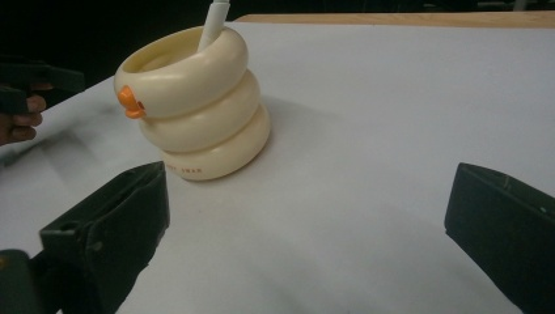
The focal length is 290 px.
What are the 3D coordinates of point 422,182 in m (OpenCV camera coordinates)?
(0.096, 0.017, 0.187)

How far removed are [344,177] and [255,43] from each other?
1.105ft

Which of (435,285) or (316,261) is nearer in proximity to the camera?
(435,285)

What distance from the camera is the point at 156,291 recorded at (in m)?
0.178

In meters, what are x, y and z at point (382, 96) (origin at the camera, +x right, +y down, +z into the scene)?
(0.100, -0.057, 0.269)

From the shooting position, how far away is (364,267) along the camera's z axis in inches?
6.16

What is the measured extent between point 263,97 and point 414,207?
0.206 meters

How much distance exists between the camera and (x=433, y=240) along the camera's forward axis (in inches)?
6.21

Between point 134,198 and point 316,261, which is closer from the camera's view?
point 134,198

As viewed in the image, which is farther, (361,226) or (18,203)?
(18,203)

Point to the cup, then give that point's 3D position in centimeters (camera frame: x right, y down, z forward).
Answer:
(196, 104), at (-5.3, -3.5, 18.9)

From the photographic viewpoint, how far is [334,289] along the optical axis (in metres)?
0.152

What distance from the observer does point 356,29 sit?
40.5 cm

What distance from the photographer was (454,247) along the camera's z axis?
15.2 centimetres

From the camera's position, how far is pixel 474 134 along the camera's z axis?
0.207 m

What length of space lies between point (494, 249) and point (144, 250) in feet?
0.294

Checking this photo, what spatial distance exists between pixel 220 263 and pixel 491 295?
0.145m

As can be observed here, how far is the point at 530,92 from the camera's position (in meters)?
0.224
